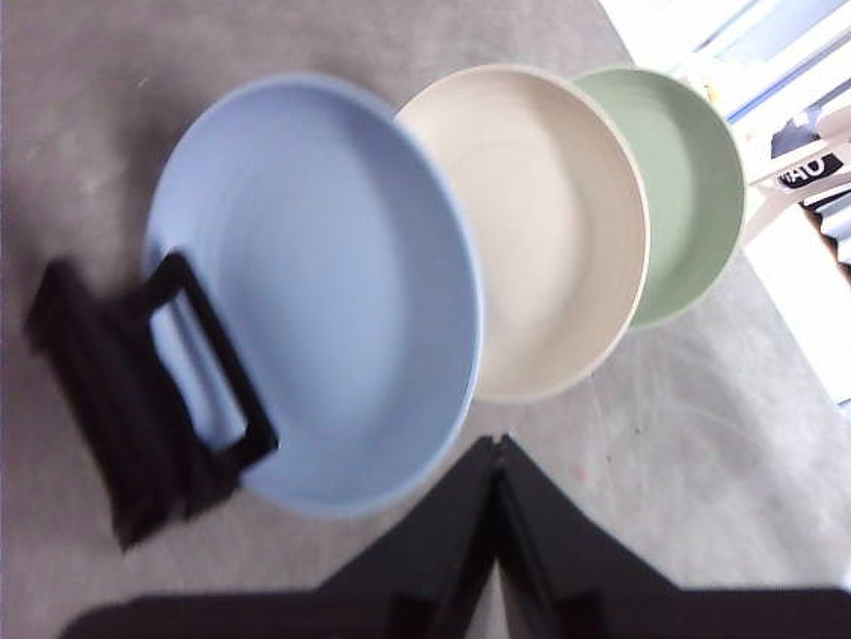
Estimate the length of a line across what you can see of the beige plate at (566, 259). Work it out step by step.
Real span ≈ 18.8 cm
Opposite edges: (497, 65), (584, 376)
Span in the image = √((584 - 497)² + (376 - 65)²) = 323 px
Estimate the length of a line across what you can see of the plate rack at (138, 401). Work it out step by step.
Real span ≈ 8.3 cm
Opposite edges: (72, 413), (230, 341)
Span in the image = √((230 - 72)² + (413 - 341)²) = 174 px
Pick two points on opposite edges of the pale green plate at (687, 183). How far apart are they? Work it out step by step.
Real span ≈ 16.5 cm
Opposite edges: (645, 70), (699, 294)
Span in the image = √((699 - 645)² + (294 - 70)²) = 230 px
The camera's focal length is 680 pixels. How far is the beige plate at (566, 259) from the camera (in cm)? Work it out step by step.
Distance from the camera = focal length · real span / span in the image = 680 · 18.8 / 323 = 39.6 cm
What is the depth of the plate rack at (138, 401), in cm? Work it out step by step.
Distance from the camera = focal length · real span / span in the image = 680 · 8.3 / 174 = 32.4 cm
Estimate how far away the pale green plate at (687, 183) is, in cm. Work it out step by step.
Distance from the camera = focal length · real span / span in the image = 680 · 16.5 / 230 = 48.8 cm
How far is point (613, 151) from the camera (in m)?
0.393
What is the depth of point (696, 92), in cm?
48.6
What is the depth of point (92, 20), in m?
0.449
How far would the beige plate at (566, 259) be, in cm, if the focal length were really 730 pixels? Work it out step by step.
Distance from the camera = focal length · real span / span in the image = 730 · 18.8 / 323 = 42.5 cm
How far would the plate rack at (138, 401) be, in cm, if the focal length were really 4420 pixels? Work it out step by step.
Distance from the camera = focal length · real span / span in the image = 4420 · 8.3 / 174 = 210.8 cm
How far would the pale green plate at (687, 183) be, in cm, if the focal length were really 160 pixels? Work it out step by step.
Distance from the camera = focal length · real span / span in the image = 160 · 16.5 / 230 = 11.5 cm
